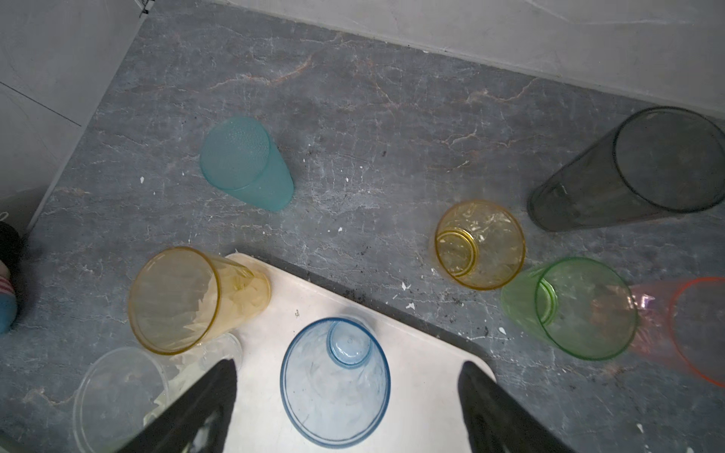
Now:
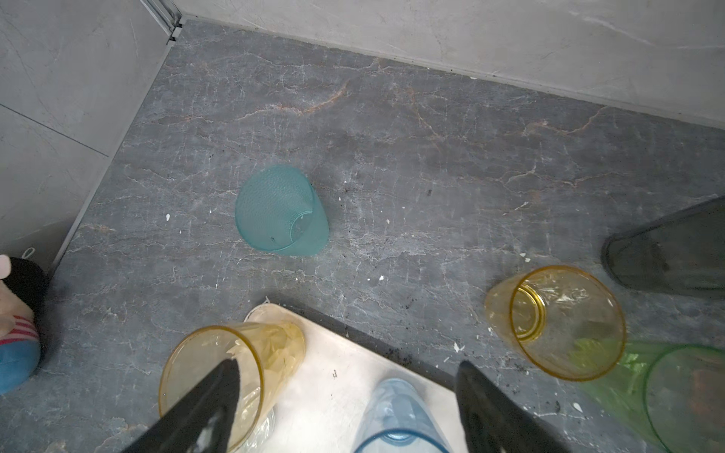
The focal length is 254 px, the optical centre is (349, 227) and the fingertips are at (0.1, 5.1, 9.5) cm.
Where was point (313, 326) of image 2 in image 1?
[278, 272]
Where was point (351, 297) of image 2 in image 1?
[313, 246]
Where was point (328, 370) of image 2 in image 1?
[291, 311]
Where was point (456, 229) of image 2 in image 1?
[407, 185]
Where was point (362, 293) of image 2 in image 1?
[322, 243]
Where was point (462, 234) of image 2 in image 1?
[412, 189]
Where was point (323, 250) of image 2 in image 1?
[288, 205]
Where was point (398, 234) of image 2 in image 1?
[356, 191]
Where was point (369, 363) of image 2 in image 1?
[328, 302]
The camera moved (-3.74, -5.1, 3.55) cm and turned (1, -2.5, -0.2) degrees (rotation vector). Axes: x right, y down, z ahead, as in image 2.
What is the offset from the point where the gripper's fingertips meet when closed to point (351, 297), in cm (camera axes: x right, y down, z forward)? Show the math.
Match in image 1: (313, 246)
Lens distortion: small, but non-square pixels can throw off triangulation
Estimated depth ≈ 32.1 cm
Right of the camera ≈ 0.3 cm
Down from the camera ≈ 8.2 cm
From the fingertips = (right, down, depth) - fingertips = (0.3, 8.2, 32.1) - (0.1, 5.1, 9.5) = (0.2, 3.1, 22.6) cm
If I closed now, would that point be between the fingertips? no
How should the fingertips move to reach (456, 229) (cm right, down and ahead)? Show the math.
Match in image 1: (407, 185)
Lens distortion: small, but non-square pixels can throw off triangulation
Estimated depth ≈ 31.8 cm
Right of the camera = (x - centre x) · depth / focal length = (456 - 349) · 31.8 / 254 = 13.4 cm
Down from the camera = (y - centre y) · depth / focal length = (229 - 227) · 31.8 / 254 = 0.3 cm
From the fingertips = (right, down, depth) - fingertips = (13.4, 0.3, 31.8) - (0.1, 5.1, 9.5) = (13.3, -4.8, 22.3) cm
If I closed now, would that point be between the fingertips? no
